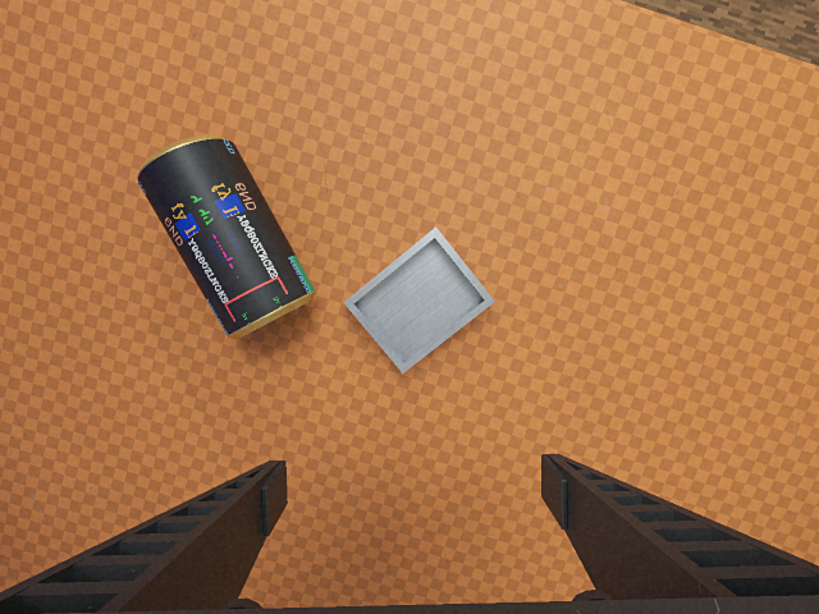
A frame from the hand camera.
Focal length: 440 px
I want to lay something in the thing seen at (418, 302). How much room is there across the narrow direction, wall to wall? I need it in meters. 0.057 m
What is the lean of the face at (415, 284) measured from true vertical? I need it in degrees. 90°
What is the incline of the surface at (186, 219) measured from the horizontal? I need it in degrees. 11°
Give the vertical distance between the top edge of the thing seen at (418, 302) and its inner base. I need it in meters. 0.013 m
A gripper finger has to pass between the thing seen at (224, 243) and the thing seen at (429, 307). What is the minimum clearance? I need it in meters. 0.021 m
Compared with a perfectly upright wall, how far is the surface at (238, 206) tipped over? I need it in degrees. 44°
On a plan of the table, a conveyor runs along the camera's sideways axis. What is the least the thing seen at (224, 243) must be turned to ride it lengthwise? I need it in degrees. 62°
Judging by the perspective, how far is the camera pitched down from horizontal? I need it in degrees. 82°
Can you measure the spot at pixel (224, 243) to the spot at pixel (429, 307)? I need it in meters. 0.148 m
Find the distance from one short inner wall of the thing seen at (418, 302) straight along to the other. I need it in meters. 0.075 m
